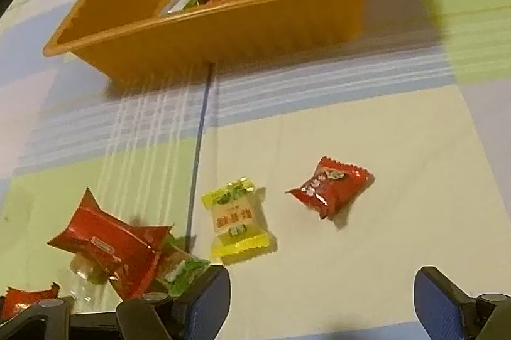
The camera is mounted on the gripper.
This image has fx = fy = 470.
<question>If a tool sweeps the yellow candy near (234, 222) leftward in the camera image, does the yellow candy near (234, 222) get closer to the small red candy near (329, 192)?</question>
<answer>no</answer>
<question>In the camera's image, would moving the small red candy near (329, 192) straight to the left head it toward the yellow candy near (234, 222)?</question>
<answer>yes</answer>
